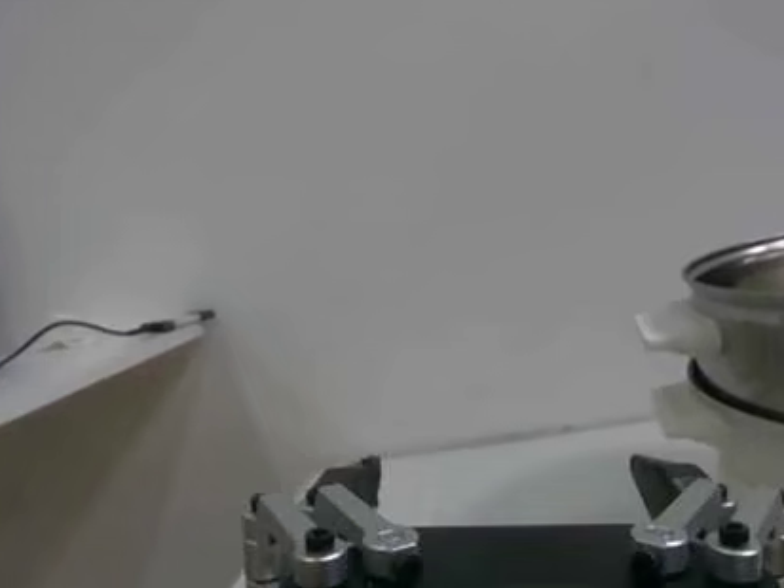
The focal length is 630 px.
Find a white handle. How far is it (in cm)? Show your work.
Position in the image: (678, 330)
Edges: (638, 329), (718, 329)
Size in pixels = 718 - 638 = 80 px
Real size: about 5.1 cm
Distance from the camera = focal length * real size / size in pixels = 630 * 5.1 / 80 = 40.2 cm
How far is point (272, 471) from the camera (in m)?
0.81
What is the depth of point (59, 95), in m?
0.73
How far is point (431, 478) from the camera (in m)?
0.70
